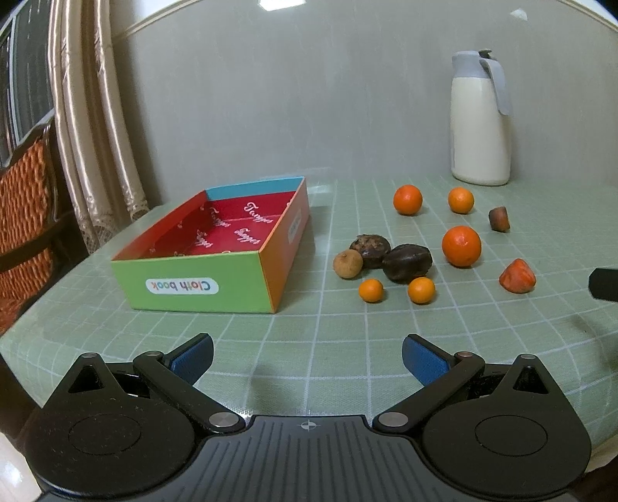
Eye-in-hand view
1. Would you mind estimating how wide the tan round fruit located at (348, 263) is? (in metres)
0.027 metres
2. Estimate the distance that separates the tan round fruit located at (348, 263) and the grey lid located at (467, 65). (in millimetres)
446 millimetres
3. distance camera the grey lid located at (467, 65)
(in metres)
0.361 metres
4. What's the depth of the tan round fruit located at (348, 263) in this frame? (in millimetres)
250 millimetres
